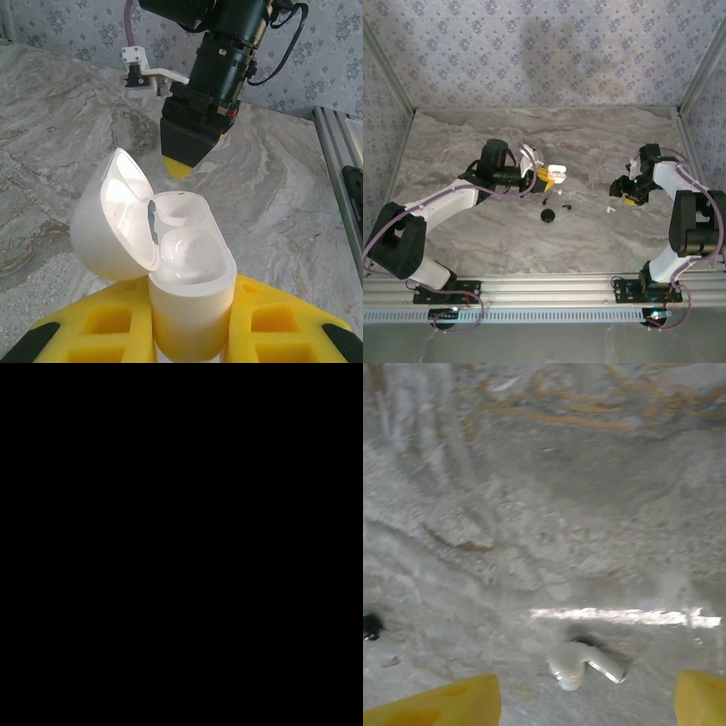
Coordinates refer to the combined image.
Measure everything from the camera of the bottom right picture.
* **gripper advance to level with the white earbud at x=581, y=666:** 0.038 m
